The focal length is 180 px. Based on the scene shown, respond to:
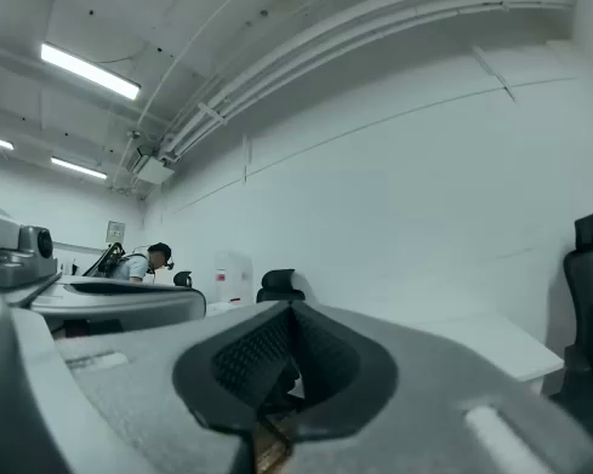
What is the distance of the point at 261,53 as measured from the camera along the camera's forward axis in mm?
1439

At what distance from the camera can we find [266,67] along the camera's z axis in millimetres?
1138

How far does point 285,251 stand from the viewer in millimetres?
1477

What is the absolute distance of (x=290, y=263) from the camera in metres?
1.441

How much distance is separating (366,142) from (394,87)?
0.566 m

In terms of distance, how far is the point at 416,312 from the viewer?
0.932 metres

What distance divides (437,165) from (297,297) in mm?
1227

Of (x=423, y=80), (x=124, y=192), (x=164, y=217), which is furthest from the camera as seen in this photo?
(x=124, y=192)

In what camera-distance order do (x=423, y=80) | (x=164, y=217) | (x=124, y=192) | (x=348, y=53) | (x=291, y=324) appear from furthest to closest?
1. (x=124, y=192)
2. (x=164, y=217)
3. (x=348, y=53)
4. (x=423, y=80)
5. (x=291, y=324)

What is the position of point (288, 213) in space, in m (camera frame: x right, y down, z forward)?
(-0.070, -0.190, 1.506)

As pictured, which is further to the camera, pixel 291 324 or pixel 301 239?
pixel 301 239

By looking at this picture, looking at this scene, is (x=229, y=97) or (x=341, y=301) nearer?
(x=341, y=301)

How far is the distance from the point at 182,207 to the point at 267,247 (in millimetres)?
2072

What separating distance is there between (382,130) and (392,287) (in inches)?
42.61

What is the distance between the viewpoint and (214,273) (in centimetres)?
199.2

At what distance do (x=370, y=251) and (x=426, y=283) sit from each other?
378mm

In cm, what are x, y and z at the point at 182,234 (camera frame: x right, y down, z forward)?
(-177.6, 0.5, 259.5)

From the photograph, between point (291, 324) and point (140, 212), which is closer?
point (291, 324)

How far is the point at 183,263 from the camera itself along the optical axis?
2.461 meters

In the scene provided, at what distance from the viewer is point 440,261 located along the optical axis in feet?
2.920

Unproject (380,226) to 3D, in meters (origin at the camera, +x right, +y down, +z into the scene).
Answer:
(0.528, -0.059, 1.102)

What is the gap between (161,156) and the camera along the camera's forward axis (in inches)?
92.32

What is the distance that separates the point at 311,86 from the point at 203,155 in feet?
6.715
